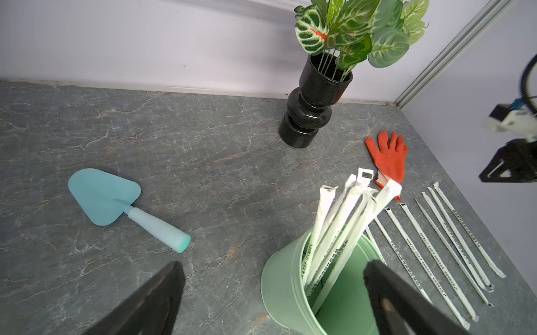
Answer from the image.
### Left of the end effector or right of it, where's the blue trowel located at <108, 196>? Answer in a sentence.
For alignment with the blue trowel located at <108, 196>, the direction of travel is left.

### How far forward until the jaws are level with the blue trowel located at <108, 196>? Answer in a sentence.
The blue trowel located at <108, 196> lies ahead of the gripper tips, along the gripper axis, by 181 mm.

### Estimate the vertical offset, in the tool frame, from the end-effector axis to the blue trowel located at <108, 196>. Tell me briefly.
Go 88 mm down.

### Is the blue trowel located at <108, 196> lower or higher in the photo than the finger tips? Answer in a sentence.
In the photo, the blue trowel located at <108, 196> appears higher than the finger tips.

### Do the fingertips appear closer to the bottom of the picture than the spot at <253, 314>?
No.

